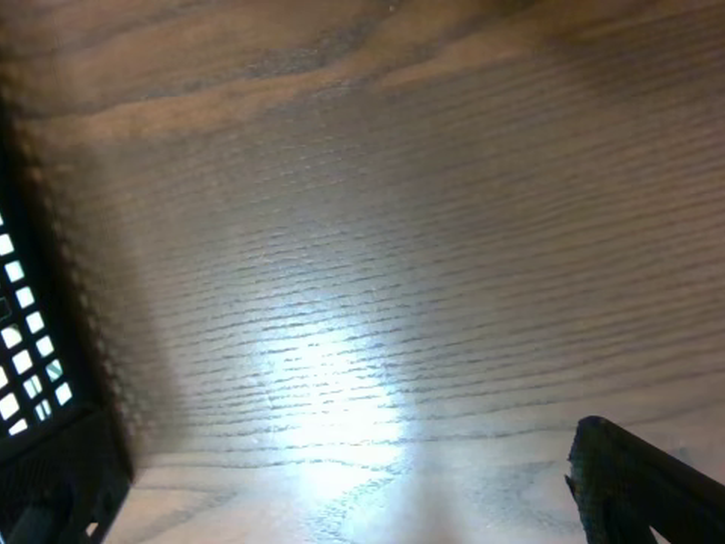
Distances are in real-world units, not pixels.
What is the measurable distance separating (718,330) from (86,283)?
0.283 meters

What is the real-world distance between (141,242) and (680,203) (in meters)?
0.229

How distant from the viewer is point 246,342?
9.18 inches

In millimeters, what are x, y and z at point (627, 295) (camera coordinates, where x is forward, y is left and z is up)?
(209, -110, -10)

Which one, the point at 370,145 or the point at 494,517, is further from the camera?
the point at 494,517

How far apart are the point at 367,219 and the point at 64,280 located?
0.152 metres

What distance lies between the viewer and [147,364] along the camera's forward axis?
0.242 meters

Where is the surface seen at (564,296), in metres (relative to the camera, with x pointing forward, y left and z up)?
(0.212, -0.085, -0.010)

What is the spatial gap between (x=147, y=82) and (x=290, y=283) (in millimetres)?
105

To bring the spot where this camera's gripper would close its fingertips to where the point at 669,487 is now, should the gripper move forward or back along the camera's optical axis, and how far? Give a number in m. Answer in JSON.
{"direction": "back", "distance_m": 0.024}

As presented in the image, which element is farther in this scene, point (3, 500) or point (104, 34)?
point (104, 34)

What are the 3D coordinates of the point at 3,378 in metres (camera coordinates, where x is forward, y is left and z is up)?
(0.190, 0.146, -0.043)

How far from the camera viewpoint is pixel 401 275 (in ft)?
0.708

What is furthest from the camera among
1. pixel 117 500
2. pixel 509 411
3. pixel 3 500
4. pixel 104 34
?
pixel 117 500

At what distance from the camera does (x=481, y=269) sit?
211 mm

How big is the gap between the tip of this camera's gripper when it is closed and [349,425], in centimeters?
15.2

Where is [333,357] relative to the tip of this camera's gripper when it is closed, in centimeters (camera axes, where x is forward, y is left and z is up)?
(13.6, 0.9, -0.6)

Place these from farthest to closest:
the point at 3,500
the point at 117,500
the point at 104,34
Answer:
the point at 117,500
the point at 104,34
the point at 3,500

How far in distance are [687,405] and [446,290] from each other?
117mm

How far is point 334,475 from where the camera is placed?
25.1cm

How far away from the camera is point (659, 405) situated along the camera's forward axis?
222 millimetres

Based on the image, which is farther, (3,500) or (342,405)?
(342,405)

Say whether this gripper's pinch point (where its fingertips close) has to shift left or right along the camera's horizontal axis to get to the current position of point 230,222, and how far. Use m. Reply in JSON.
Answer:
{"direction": "left", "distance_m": 0.054}

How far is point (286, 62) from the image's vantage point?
19.4 centimetres

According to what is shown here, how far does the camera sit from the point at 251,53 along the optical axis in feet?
0.637

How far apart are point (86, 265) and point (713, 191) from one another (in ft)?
0.891

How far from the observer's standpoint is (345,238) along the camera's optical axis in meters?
0.213
